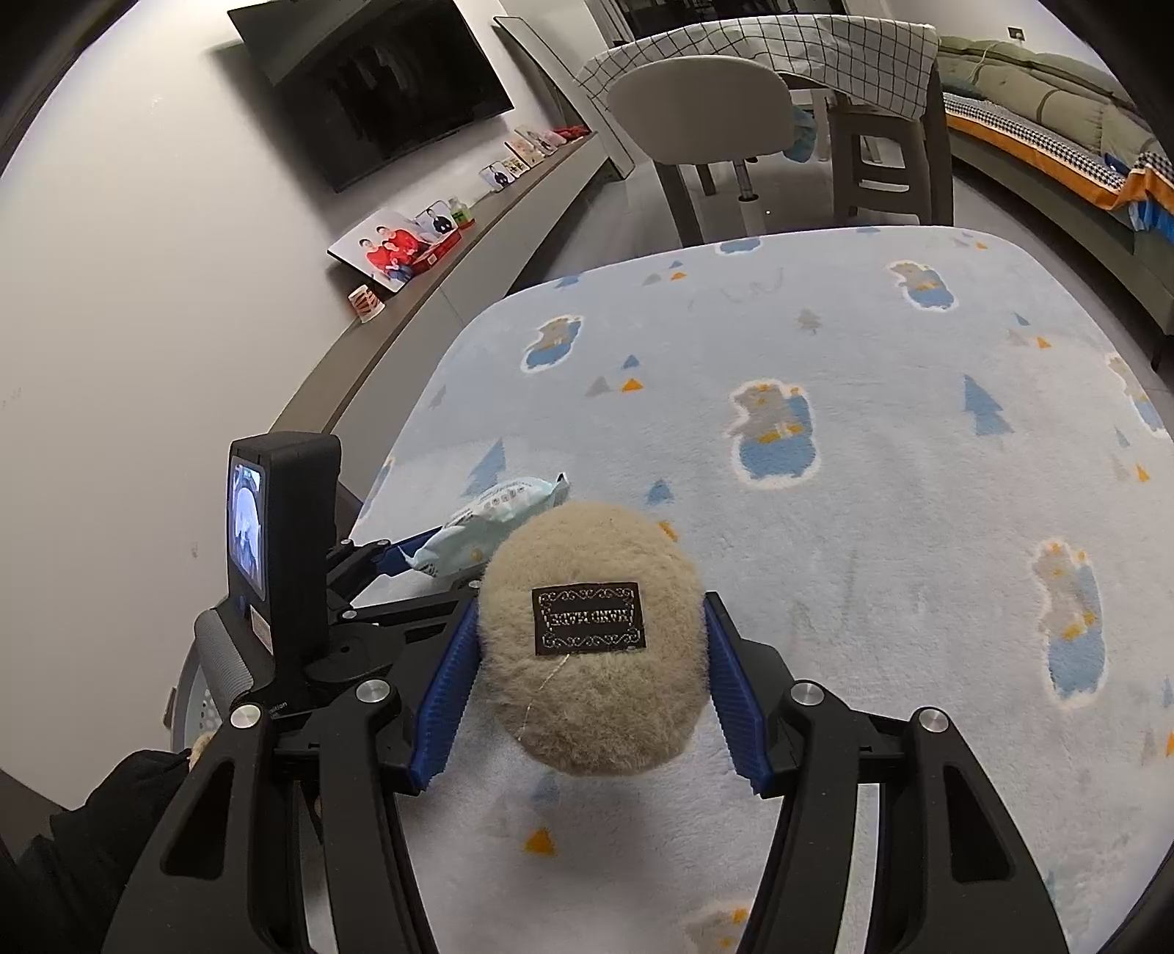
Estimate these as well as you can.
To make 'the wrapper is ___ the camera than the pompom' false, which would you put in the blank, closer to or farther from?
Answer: closer to
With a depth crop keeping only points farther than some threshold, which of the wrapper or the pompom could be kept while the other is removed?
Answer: the wrapper
